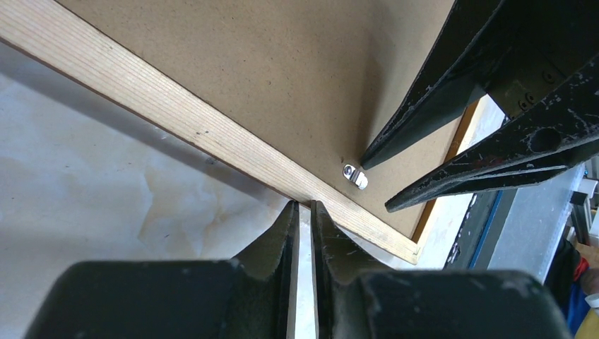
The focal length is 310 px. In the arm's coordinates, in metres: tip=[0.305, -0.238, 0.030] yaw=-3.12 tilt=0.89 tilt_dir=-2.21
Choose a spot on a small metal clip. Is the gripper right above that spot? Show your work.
Small metal clip: pixel (354, 176)
Spot straight below the gripper: (304, 209)
Gap right in the image ≈ 0.039 m
Gap up in the image ≈ 0.010 m
Image right, in the arm's axes = (cos(yaw), sin(yaw)) = (cos(-3.12), sin(-3.12)) = (-1.000, -0.022)
Image up, in the arm's axes = (-sin(yaw), cos(yaw)) = (0.022, -1.000)
Move = gap right × image right + gap up × image up = 0.039 × (-1.000, -0.022) + 0.010 × (0.022, -1.000) = (-0.039, -0.011) m
New position = tip + move = (0.305, -0.238) + (-0.039, -0.011) = (0.266, -0.249) m
Length of the move = √((-0.039)² + (-0.011)²) = 0.041 m
Lined up (within 0.02 m)? 0.041 ≥ 0.02, so no
